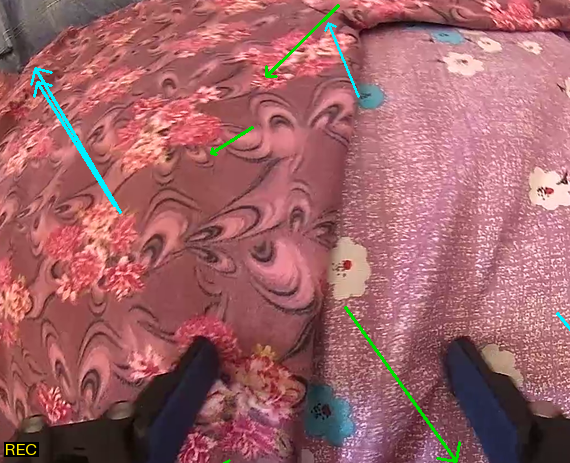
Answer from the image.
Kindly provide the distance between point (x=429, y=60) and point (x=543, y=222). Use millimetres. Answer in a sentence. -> The real-world distance between point (x=429, y=60) and point (x=543, y=222) is approximately 119 millimeters.
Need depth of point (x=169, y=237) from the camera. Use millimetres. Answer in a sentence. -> The distance from the camera to point (x=169, y=237) comes out to 135 millimeters.
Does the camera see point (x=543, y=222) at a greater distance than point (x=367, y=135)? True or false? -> false
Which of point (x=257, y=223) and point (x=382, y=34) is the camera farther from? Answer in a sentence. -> In this photo, of point (x=257, y=223) and point (x=382, y=34), the more distant one is point (x=382, y=34).
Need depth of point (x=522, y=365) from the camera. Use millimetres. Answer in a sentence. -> Point (x=522, y=365) has a depth from the camera of 86 millimeters.
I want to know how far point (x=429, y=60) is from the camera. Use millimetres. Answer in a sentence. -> The camera sees point (x=429, y=60) at a depth of 171 millimeters.
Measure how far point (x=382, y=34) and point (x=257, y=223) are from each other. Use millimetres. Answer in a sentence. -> Going straight from point (x=382, y=34) to point (x=257, y=223) covers 168 millimeters.
